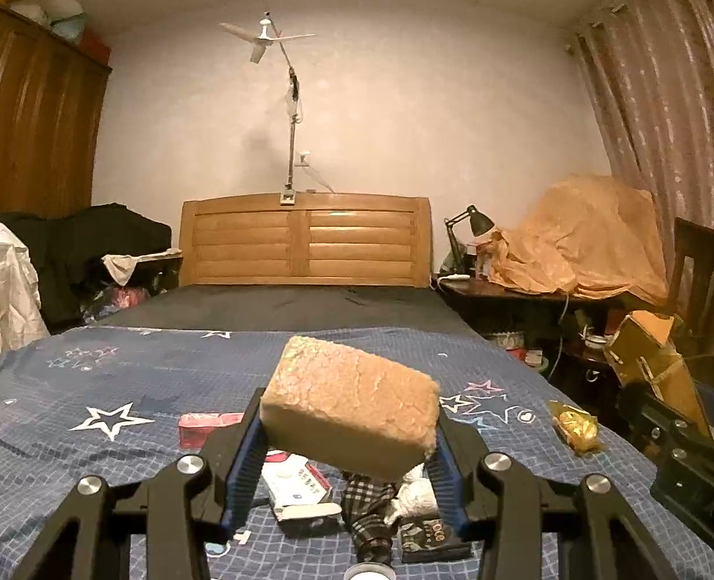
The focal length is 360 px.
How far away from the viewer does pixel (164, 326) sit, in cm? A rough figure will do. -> 111 centimeters
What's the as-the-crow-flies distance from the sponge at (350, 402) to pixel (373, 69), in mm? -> 2287 millimeters
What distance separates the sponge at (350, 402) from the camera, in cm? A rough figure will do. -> 9 centimeters
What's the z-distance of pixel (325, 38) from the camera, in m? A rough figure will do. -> 1.87 meters
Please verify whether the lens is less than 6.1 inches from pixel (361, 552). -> no
